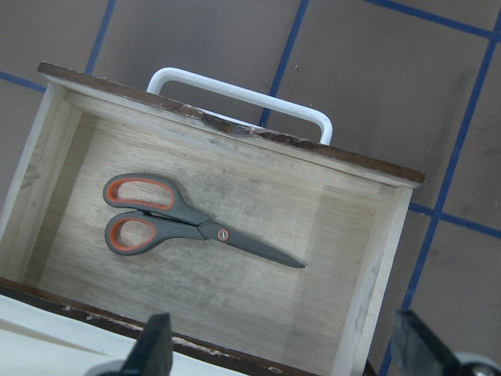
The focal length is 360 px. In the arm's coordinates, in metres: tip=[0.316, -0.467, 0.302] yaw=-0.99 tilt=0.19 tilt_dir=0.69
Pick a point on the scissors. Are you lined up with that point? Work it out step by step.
Scissors: at (180, 223)
Where the gripper would land: (272, 267)
Error right in the picture ≈ -0.083 m
Error up in the picture ≈ 0.044 m
Picture right, in the arm's axes = (cos(yaw), sin(yaw)) = (cos(-0.99), sin(-0.99)) = (0.549, -0.836)
Picture up, in the arm's axes = (-sin(yaw), cos(yaw)) = (0.836, 0.549)
Move = error right × picture right + error up × picture up = -0.083 × (0.549, -0.836) + 0.044 × (0.836, 0.549) = (-0.009, 0.094) m
Goal = tip + move = (0.316, -0.467) + (-0.009, 0.094) = (0.307, -0.373) m
Length of the move = √((-0.009)² + 0.094²) = 0.094 m
Lined up (within 0.02 m)? 0.094 ≥ 0.02, so no
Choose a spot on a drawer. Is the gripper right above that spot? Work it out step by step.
Drawer: at (235, 128)
Where the gripper would land: (272, 267)
Error right in the picture ≈ -0.028 m
Error up in the picture ≈ 0.121 m
Picture right, in the arm's axes = (cos(yaw), sin(yaw)) = (cos(-0.99), sin(-0.99)) = (0.549, -0.836)
Picture up, in the arm's axes = (-sin(yaw), cos(yaw)) = (0.836, 0.549)
Move = error right × picture right + error up × picture up = -0.028 × (0.549, -0.836) + 0.121 × (0.836, 0.549) = (0.086, 0.090) m
Goal = tip + move = (0.316, -0.467) + (0.086, 0.090) = (0.402, -0.377) m
Length of the move = √(0.086² + 0.090²) = 0.124 m
Lined up (within 0.02 m)? 0.124 ≥ 0.02, so no
